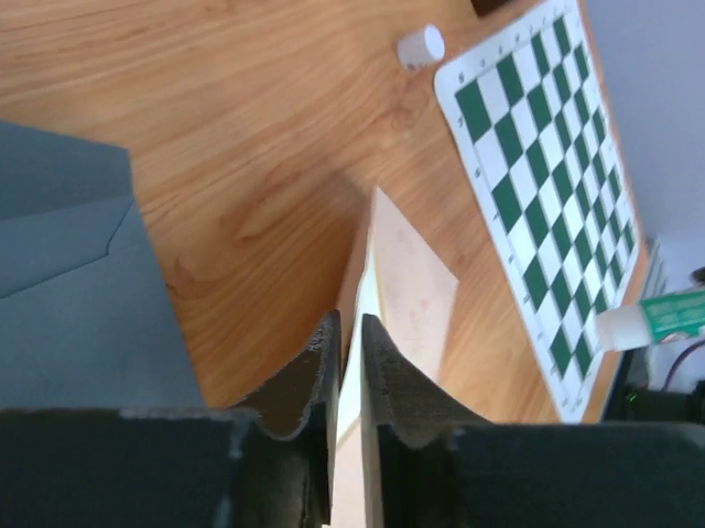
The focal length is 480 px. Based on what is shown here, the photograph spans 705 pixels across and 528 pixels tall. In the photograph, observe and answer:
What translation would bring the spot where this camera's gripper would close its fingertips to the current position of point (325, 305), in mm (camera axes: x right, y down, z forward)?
(-12, 1, 76)

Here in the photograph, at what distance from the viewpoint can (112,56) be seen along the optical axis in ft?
0.541

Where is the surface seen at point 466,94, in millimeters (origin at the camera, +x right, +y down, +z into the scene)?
(80, -119, 332)

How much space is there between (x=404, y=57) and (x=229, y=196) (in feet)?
0.496

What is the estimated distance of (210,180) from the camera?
18.8 cm

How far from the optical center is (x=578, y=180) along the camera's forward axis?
0.478 m

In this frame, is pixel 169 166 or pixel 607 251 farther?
pixel 607 251

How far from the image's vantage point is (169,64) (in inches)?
7.06

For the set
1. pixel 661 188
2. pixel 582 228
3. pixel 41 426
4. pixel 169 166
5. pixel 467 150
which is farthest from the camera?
pixel 661 188

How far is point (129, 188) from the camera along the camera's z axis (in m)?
0.163

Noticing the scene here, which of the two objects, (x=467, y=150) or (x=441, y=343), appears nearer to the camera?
(x=441, y=343)

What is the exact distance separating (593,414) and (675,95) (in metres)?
0.423

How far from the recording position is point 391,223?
0.837 ft

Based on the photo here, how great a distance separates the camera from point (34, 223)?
144 millimetres

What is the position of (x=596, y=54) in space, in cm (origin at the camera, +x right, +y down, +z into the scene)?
(28.8, -24.8, 55.8)

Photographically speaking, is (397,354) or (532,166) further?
(532,166)

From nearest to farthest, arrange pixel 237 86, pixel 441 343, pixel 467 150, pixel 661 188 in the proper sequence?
1. pixel 237 86
2. pixel 441 343
3. pixel 467 150
4. pixel 661 188

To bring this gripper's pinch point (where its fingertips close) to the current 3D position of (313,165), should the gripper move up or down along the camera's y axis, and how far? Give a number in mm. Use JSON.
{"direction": "up", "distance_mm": 66}

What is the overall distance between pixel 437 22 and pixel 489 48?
0.067 meters

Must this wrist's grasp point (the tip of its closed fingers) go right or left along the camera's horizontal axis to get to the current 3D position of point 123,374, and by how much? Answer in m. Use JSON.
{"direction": "left", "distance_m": 0.076}

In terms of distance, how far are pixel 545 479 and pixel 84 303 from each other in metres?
0.155

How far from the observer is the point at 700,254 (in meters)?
0.685

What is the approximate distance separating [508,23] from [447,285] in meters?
0.243

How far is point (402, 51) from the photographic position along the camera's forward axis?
279 millimetres

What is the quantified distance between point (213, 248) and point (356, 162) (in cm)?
9.6

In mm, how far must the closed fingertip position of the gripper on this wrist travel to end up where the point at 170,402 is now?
74

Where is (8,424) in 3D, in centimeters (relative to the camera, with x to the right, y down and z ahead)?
(-2.5, 1.1, 3.4)
